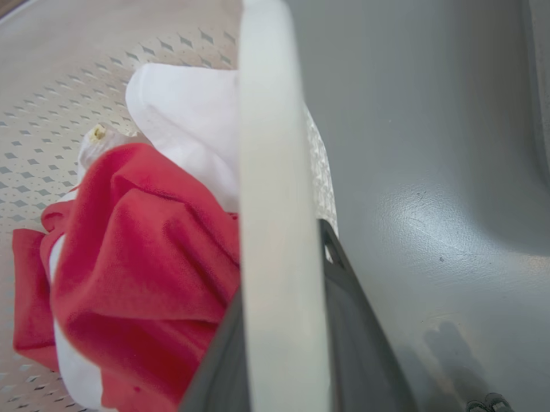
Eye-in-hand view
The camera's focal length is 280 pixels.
For this image, is the point at (211, 204) less than 6 centimeters away from the camera? Return JSON.
=> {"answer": false}
How far off is the point at (93, 218) from whoever took this picture? Measure in centimetres. Return JSON.
=> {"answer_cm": 13.3}
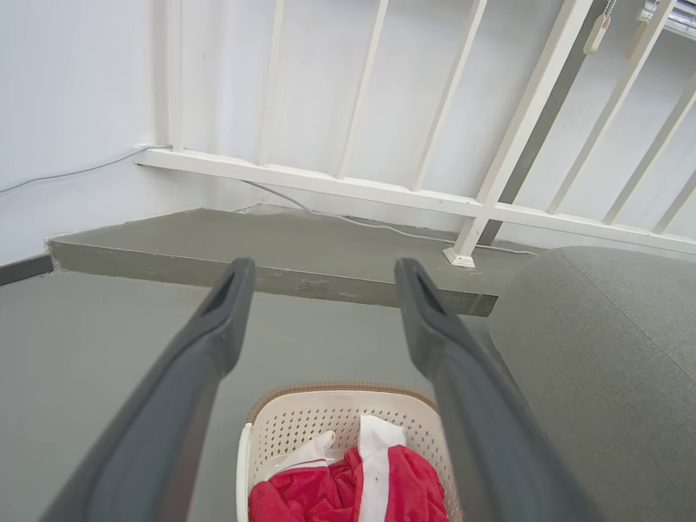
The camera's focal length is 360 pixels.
For this image, is the point at (130, 180) less than 50 centimeters away from the camera? Return JSON.
=> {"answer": false}
How far off is the point at (17, 170) from whoever took this picture? Measure in centimetres. Return JSON.
=> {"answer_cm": 56.7}
